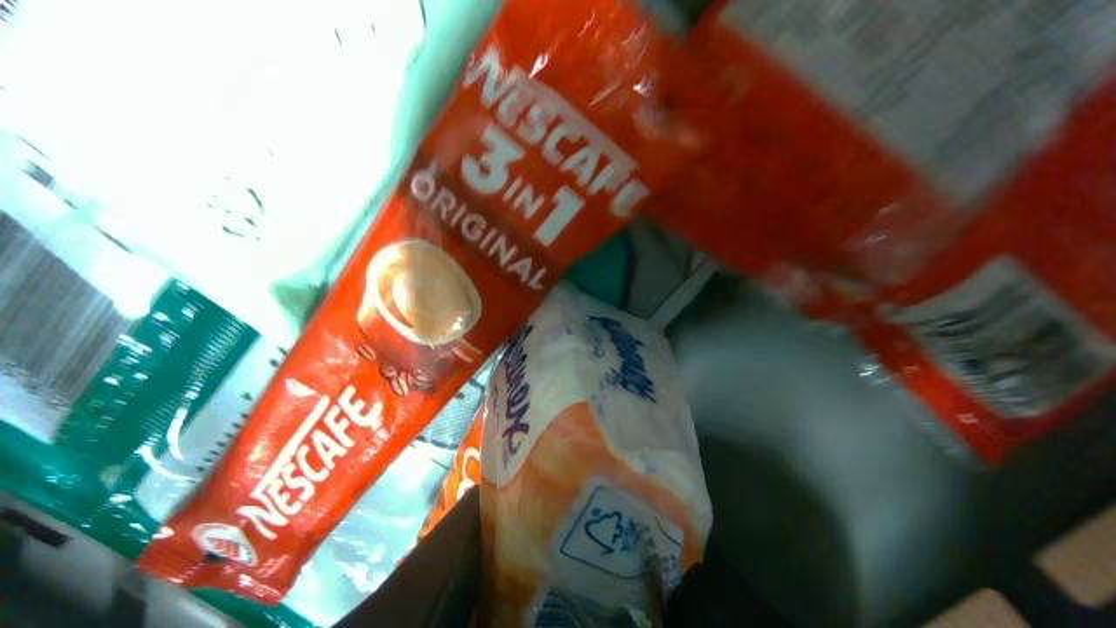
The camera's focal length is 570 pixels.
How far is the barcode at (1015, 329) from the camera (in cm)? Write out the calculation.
True span: about 2.2 cm
Edge pixels: (962, 383), (1052, 293)
Span in pixels = sqrt((1052 - 962)^2 + (383 - 293)^2) = 127 px
Distance from the camera = focal length * true span / span in pixels = 570 * 2.2 / 127 = 9.9 cm
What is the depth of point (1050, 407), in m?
0.11
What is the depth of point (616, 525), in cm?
6.6
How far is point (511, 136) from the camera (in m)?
0.08
